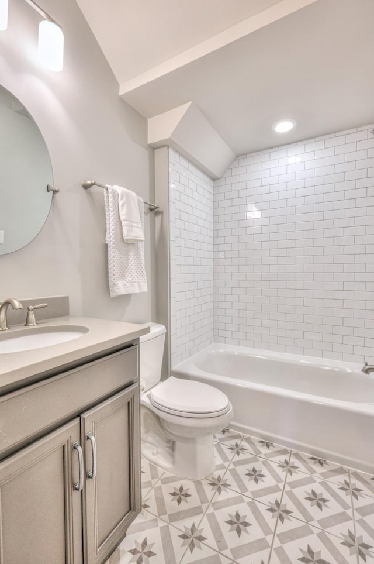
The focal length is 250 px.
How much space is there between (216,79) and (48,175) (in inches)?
46.3

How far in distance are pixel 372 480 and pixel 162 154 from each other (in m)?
2.54

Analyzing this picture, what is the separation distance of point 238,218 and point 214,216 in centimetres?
28

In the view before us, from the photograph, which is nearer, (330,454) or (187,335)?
(330,454)

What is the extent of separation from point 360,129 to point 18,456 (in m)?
2.87

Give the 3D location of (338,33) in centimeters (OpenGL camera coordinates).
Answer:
(76, 125, -128)

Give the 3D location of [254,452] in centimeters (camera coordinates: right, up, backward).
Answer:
(45, -115, -171)

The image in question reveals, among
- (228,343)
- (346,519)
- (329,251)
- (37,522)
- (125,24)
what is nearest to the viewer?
(37,522)

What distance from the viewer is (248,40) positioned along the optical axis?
1323 millimetres

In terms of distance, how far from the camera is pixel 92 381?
2.85ft

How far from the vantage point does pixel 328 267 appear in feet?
7.30

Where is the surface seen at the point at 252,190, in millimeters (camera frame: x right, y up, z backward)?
(651, 905, -2518)

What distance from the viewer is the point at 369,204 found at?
6.75 feet

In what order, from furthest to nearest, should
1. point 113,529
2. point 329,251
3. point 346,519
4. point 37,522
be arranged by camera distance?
point 329,251 > point 346,519 > point 113,529 > point 37,522

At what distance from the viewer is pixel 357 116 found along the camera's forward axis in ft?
6.40

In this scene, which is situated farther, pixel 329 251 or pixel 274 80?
pixel 329 251

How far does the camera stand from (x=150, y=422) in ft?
5.31

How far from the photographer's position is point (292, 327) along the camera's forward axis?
7.80 feet

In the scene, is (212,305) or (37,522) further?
(212,305)

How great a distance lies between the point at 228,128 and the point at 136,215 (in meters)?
1.18

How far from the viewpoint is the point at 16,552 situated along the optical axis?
66cm

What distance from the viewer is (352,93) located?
5.60ft

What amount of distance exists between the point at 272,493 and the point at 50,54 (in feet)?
7.95
